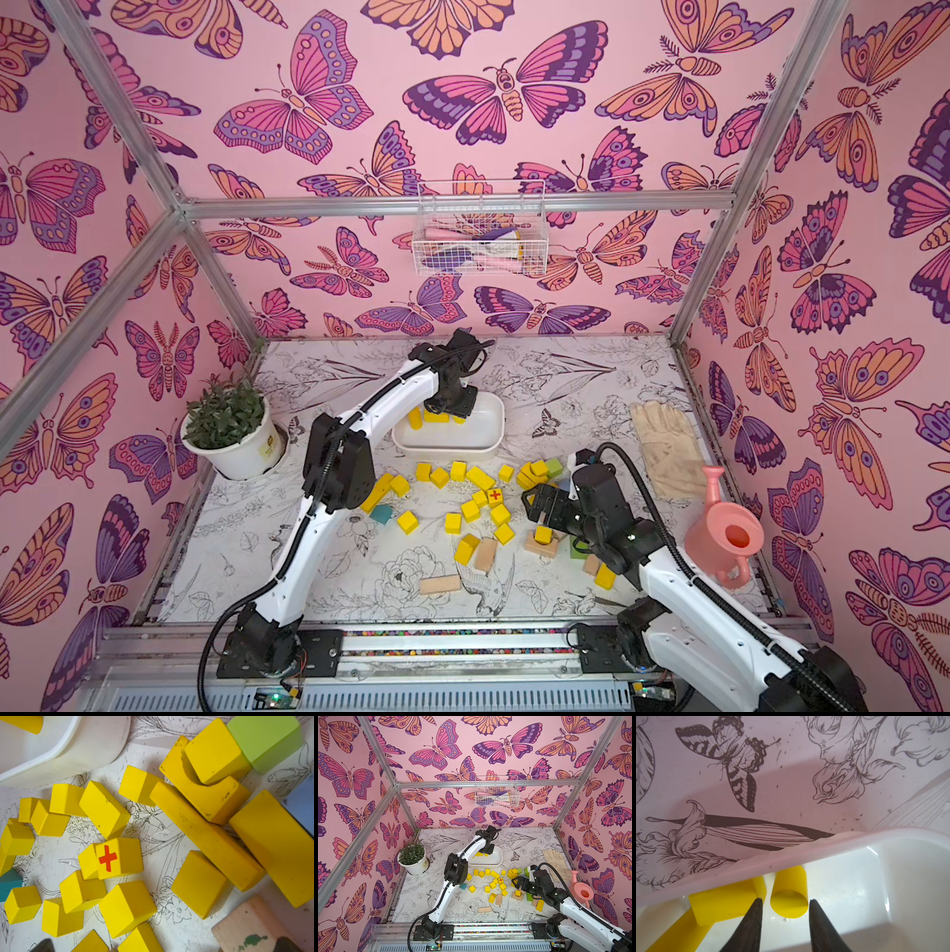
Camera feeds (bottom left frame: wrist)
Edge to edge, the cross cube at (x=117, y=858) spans 38 millimeters.
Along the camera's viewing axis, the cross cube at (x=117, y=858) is 184 millimeters out.
